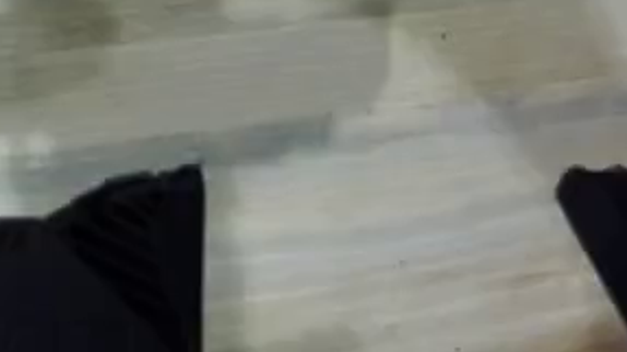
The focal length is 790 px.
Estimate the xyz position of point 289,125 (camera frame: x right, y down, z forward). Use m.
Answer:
(-0.012, -0.025, 0.388)

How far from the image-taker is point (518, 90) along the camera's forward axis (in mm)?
428

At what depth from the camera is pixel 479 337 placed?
47.7 centimetres

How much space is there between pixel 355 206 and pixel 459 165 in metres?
0.06

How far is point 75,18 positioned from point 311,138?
12.9 centimetres

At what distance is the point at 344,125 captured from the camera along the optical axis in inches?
15.68

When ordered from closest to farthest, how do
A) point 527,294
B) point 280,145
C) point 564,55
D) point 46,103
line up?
point 46,103 → point 280,145 → point 564,55 → point 527,294

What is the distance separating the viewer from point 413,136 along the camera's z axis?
415 millimetres

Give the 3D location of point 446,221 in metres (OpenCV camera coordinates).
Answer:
(0.070, 0.024, 0.441)

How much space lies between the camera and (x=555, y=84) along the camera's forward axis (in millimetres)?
434

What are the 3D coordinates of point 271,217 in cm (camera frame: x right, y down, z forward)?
(-2.1, 2.1, 40.2)

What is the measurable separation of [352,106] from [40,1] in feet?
0.52

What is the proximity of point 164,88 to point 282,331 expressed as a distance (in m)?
0.15

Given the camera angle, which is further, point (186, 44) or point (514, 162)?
point (514, 162)

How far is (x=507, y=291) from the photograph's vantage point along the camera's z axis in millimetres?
472

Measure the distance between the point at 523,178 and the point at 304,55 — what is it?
0.15 metres

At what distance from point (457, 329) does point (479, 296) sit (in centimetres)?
2.2

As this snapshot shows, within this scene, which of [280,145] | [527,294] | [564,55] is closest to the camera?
[280,145]

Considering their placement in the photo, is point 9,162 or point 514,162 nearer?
point 9,162

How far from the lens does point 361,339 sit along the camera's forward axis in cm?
44.9

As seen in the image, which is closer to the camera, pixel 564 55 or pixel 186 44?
pixel 186 44

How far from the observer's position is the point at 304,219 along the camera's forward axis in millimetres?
410

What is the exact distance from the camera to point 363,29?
384mm
